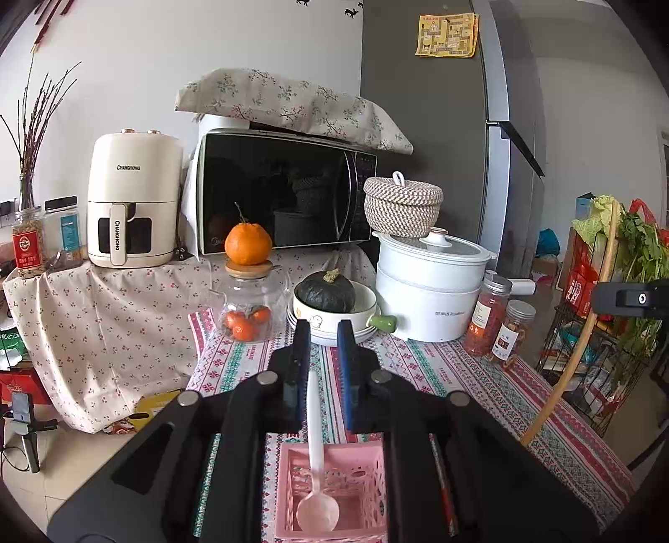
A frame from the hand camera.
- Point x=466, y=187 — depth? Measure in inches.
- Around 24.2 inches
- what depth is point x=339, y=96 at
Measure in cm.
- Around 51.5 centimetres
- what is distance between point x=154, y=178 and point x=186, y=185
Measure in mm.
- Around 84 millimetres
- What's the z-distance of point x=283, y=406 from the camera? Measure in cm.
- Around 6.9 centimetres
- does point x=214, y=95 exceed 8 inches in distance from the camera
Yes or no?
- Yes
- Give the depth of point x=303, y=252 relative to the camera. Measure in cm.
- Around 65.1 centimetres
